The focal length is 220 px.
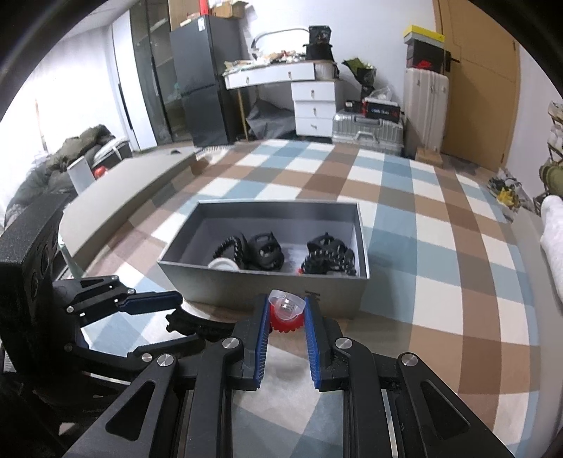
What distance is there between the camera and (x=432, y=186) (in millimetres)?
354

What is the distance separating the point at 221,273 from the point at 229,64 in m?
2.164

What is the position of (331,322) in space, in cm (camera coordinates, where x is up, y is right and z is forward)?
(-3.6, 2.0, 9.6)

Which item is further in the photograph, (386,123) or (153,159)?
(386,123)

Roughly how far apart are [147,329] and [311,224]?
0.223 metres

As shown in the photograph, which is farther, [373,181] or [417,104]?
[417,104]

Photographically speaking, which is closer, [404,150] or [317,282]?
[317,282]

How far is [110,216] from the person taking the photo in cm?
29.7

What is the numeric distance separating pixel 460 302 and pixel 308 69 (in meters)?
1.694

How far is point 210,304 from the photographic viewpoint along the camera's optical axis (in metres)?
0.215

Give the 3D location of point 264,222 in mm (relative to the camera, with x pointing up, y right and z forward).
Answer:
(26, -28, 256)

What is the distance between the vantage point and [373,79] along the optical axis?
1.305m

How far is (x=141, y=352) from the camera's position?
0.346 feet

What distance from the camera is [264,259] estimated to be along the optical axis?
0.223m

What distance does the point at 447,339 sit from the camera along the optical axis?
0.158 m

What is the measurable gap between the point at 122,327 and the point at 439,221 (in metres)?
0.470

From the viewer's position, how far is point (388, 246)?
0.836 feet

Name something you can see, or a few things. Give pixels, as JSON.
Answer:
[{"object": "red-and-clear ornament", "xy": [285, 310]}]
